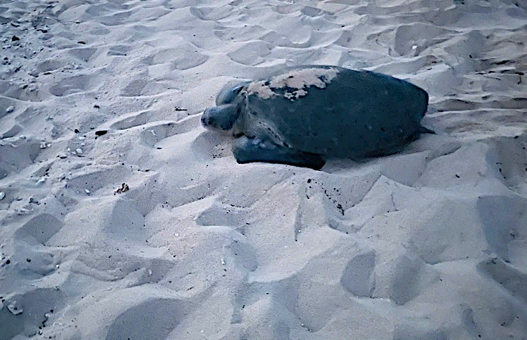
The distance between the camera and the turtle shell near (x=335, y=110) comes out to 10.0 ft.
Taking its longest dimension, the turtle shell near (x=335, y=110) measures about 3.2 ft.
